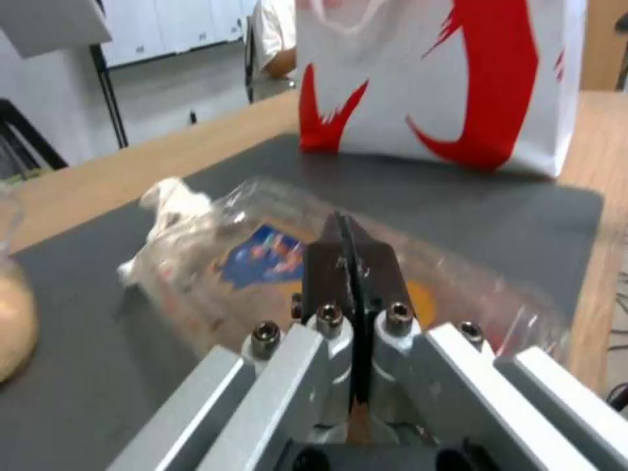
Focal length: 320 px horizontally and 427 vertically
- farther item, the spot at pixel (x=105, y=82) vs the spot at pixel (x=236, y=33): the spot at pixel (x=236, y=33)
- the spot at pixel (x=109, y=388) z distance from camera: 0.17 m
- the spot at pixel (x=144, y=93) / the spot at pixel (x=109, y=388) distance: 2.85 m
